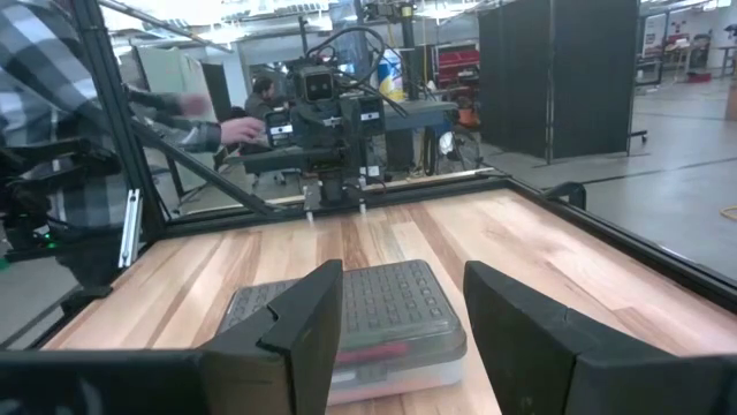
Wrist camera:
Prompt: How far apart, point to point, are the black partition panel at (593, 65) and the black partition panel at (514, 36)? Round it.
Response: approximately 0.88m

